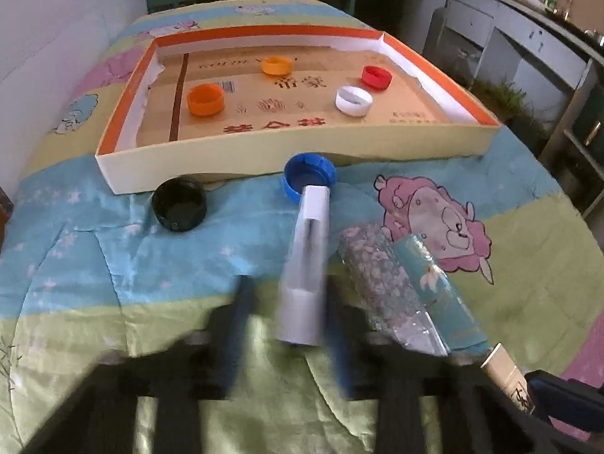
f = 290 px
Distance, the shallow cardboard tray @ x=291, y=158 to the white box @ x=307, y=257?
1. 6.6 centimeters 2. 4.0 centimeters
1
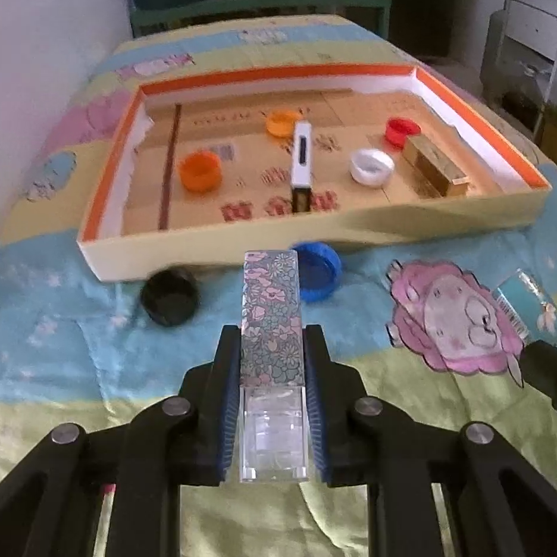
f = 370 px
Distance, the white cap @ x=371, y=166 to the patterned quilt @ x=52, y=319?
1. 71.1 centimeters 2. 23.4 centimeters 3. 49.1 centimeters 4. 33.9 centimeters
2
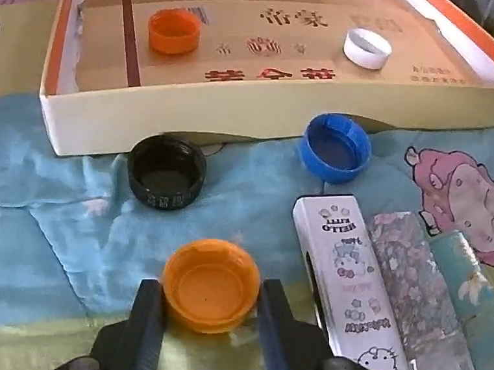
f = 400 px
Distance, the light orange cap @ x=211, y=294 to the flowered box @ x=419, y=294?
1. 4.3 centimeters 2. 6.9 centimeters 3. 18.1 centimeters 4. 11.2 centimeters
2
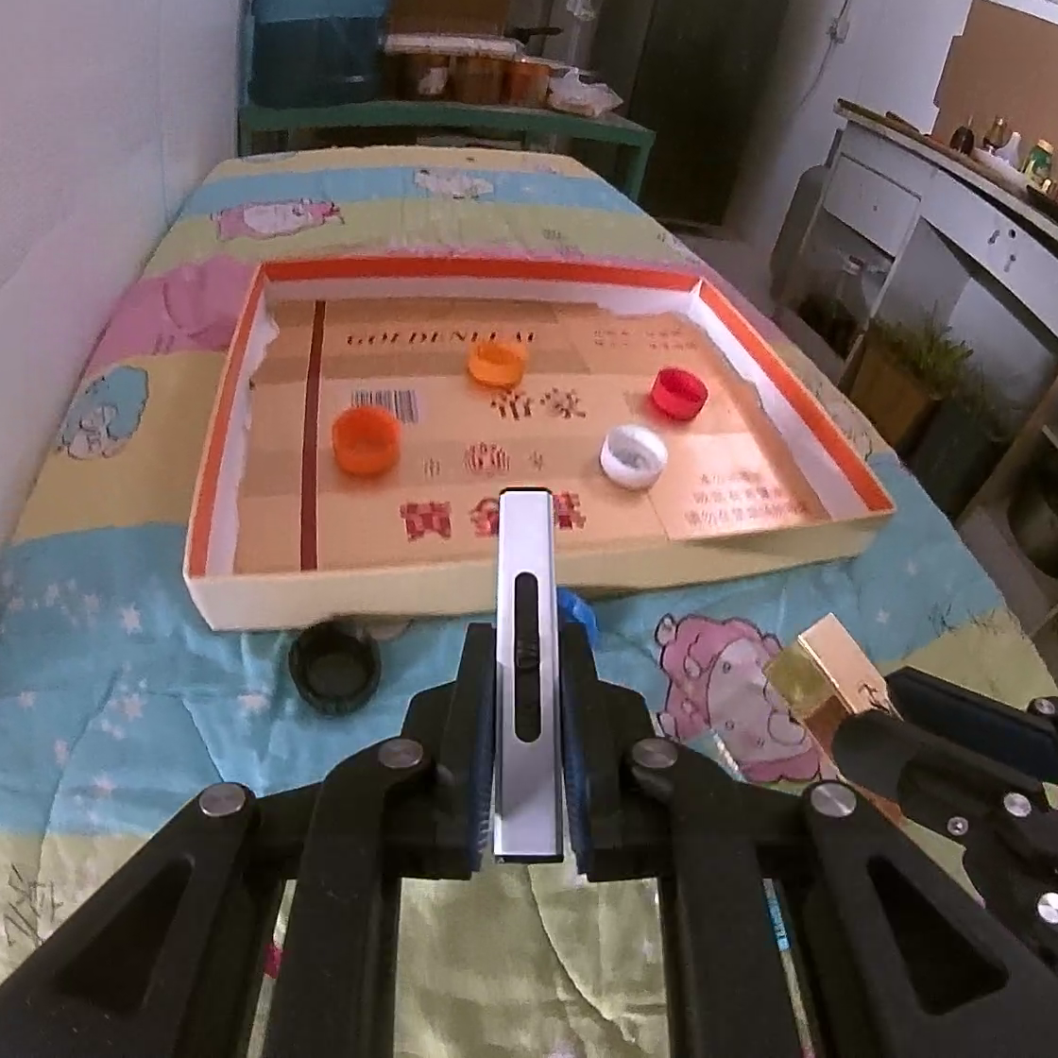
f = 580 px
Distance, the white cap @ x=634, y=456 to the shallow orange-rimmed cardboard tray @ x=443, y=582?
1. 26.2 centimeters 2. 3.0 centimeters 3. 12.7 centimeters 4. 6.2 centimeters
3
